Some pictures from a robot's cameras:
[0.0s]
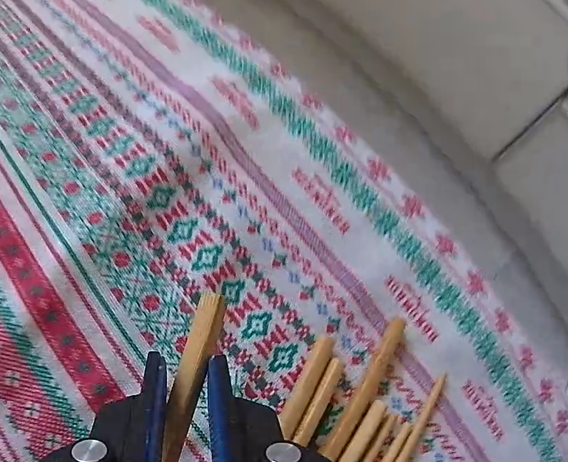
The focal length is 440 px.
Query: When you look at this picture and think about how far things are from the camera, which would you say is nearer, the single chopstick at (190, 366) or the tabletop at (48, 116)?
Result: The single chopstick.
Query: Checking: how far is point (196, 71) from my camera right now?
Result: 212 mm.
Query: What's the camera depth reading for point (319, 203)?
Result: 199 mm.
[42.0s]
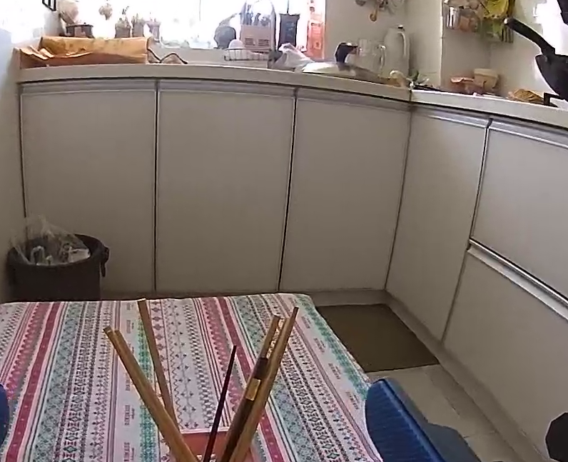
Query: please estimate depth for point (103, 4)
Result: 1506 mm.
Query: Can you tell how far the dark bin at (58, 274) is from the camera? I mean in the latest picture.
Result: 961 mm.
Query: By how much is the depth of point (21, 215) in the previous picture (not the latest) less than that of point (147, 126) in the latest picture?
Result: 1022 mm.
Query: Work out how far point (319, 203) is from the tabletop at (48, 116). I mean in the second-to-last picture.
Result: 130 mm.
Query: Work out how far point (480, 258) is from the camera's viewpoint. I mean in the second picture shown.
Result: 1072 mm.
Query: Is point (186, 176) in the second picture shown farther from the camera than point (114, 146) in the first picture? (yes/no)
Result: Yes.
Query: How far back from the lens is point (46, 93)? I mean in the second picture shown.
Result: 1057 mm.
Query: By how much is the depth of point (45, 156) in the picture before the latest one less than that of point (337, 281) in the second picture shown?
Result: 1342 mm.
